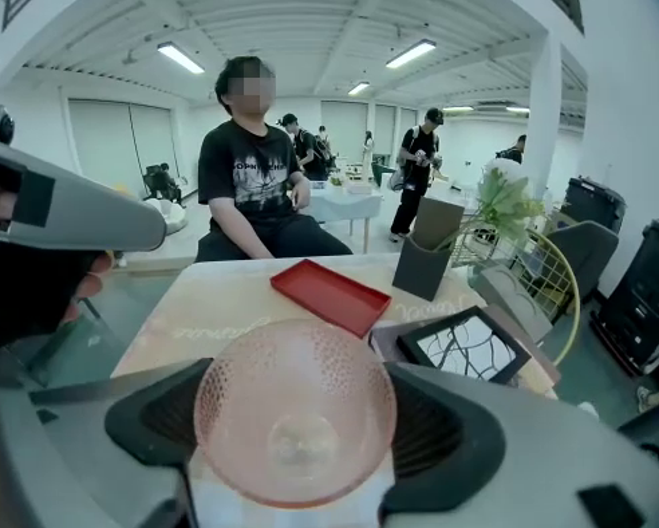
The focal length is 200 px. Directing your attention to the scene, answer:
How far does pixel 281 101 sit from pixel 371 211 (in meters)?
4.543

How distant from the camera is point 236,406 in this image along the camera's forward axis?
7.4cm

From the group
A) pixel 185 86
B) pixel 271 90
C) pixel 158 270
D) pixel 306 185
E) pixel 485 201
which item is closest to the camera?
pixel 485 201

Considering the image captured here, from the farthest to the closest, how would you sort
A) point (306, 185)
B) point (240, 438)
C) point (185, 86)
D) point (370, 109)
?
point (370, 109)
point (185, 86)
point (306, 185)
point (240, 438)

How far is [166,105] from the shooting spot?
288.6cm

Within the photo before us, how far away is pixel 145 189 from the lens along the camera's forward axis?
295.0 centimetres

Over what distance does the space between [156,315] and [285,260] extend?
28.7 centimetres

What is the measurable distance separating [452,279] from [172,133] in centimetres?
598.5

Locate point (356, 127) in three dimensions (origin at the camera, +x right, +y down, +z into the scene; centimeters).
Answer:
(83.7, -368.4, 491.8)

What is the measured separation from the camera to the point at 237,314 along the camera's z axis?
0.304 meters

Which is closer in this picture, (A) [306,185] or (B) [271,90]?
(B) [271,90]

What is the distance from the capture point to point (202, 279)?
0.373 meters

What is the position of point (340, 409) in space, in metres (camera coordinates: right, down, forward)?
(0.007, 0.067, 0.083)

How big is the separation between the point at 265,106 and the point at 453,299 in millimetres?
850

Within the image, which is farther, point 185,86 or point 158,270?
point 185,86

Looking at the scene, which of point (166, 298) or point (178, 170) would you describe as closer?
point (166, 298)

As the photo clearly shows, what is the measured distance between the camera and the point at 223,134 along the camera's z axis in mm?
602

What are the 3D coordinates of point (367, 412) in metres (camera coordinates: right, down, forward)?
(0.019, 0.067, 0.082)

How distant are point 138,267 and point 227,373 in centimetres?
259.8

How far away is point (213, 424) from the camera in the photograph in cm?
6.5

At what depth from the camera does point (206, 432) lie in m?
0.061

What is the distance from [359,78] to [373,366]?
17.064 ft

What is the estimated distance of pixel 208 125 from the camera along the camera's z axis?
389.6 centimetres
